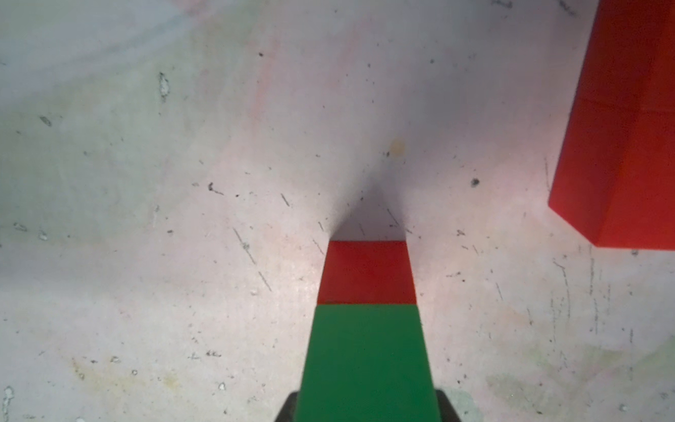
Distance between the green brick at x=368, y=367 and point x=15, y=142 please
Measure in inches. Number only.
6.1

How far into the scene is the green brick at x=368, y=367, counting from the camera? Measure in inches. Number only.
3.2

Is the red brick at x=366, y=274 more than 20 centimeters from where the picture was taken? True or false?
False.

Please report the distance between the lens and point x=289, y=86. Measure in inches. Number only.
4.9

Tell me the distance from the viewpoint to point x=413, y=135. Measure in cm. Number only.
12.6

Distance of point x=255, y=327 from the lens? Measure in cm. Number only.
16.5

